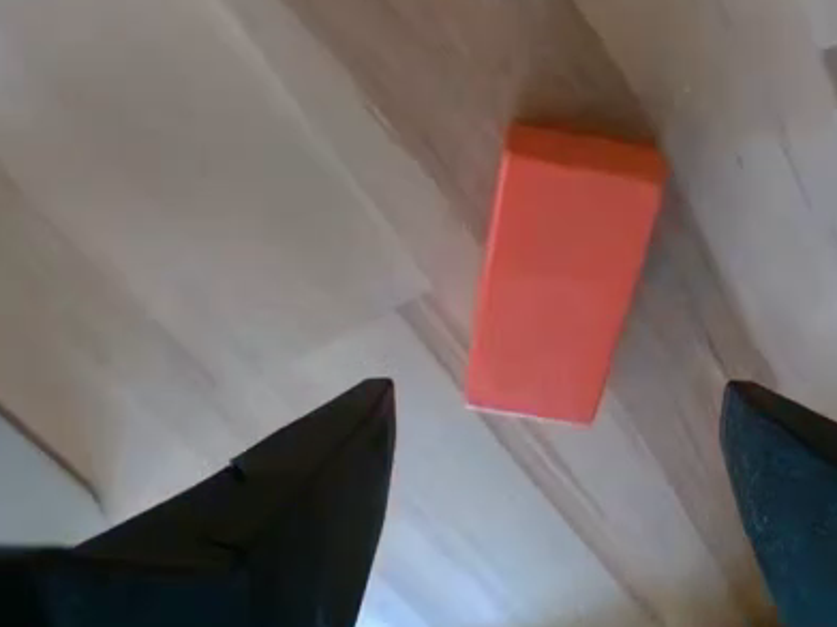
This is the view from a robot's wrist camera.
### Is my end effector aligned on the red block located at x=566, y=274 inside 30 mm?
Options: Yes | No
Yes

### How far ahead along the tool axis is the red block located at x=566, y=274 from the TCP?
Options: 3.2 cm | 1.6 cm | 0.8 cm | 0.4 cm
3.2 cm

